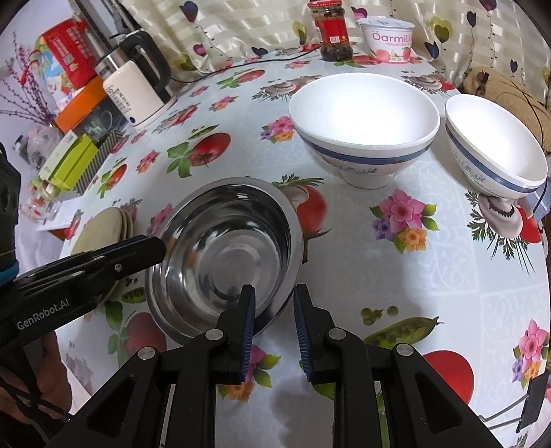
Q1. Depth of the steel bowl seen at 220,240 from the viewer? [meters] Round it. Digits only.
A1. 0.19

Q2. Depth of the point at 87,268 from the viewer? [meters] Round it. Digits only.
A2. 0.08

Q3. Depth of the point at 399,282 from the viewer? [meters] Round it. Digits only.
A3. 0.13

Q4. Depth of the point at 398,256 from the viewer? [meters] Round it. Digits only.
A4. 0.14

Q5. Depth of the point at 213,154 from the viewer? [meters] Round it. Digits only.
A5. 0.27

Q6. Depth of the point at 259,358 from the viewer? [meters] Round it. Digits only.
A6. 0.14

